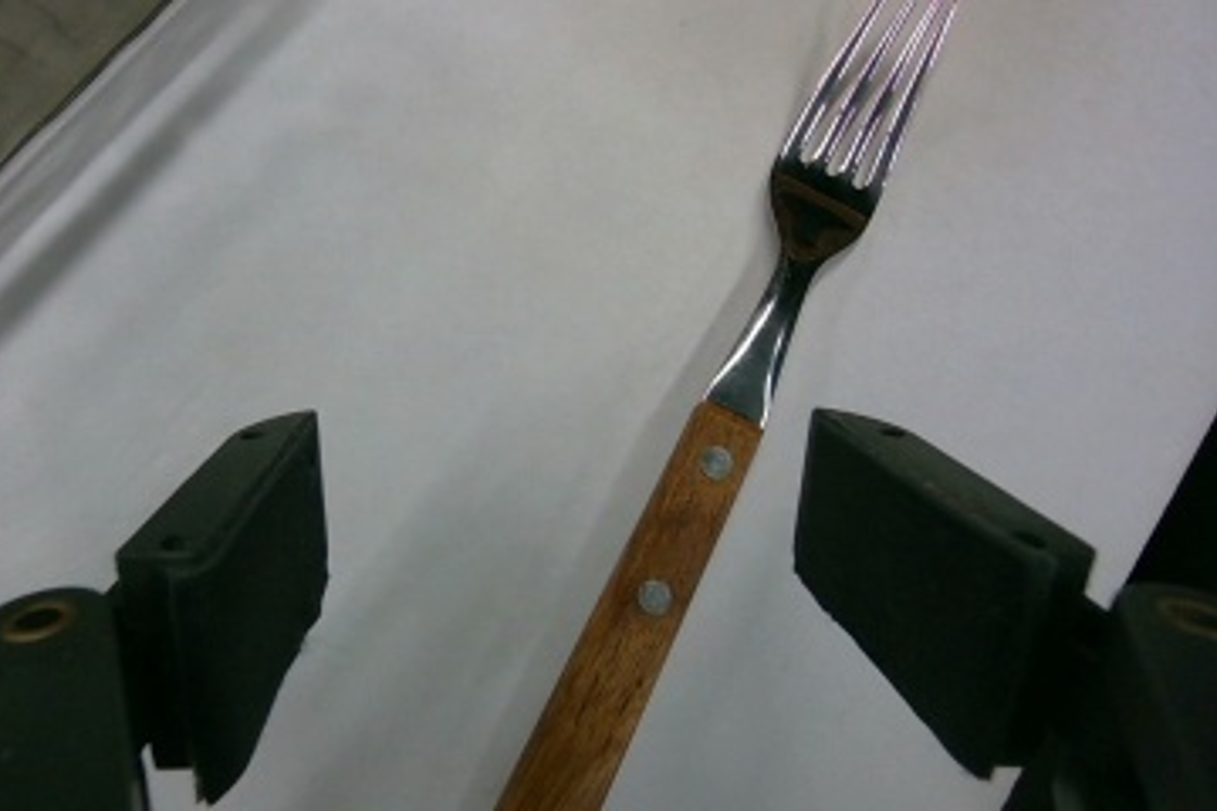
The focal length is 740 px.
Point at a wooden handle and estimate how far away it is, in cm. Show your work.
Location: (566, 768)
Opposite edges: (599, 603), (672, 638)
Span in the image = √((672 − 599)² + (638 − 603)²) = 81 px
Actual span ≈ 1.4 cm
Distance = focal length × actual span / span in the image = 740 × 1.4 / 81 = 12.8 cm
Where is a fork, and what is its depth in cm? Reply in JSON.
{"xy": [843, 140], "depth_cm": 16.5}
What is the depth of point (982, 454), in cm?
15.0
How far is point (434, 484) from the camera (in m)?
0.142
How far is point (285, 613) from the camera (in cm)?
8.3
